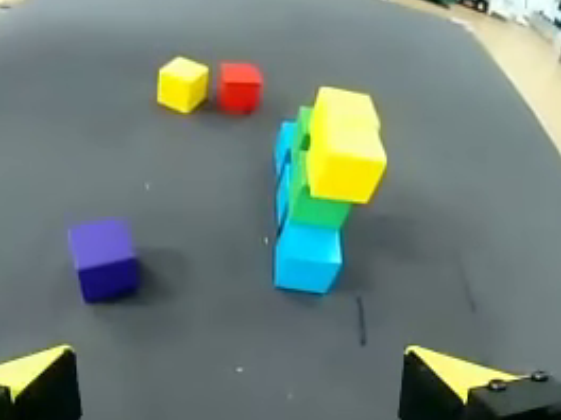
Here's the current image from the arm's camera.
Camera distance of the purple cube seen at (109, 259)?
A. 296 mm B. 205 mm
B
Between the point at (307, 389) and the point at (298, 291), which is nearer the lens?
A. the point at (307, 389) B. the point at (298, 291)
A
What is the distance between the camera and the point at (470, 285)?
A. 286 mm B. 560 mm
A
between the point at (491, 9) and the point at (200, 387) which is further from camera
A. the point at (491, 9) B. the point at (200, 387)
A
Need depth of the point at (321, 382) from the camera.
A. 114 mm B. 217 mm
B
